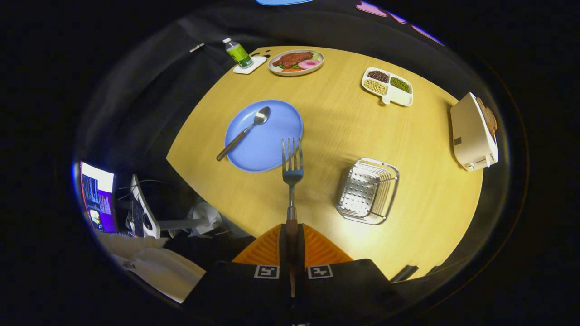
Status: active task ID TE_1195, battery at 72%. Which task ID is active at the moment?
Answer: The active task ID is TE_1195.
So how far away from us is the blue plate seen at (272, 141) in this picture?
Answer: 33.5 centimetres
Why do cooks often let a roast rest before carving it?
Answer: Resting helps the meat hold on to its juices when it is cut.
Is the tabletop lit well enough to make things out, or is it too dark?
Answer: The tabletop is well lit, although the area around it is very dark.
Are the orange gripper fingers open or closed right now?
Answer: Closed, around a fork
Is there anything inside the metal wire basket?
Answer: No, the wire basket looks empty.
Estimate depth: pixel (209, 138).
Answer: 39.8 centimetres
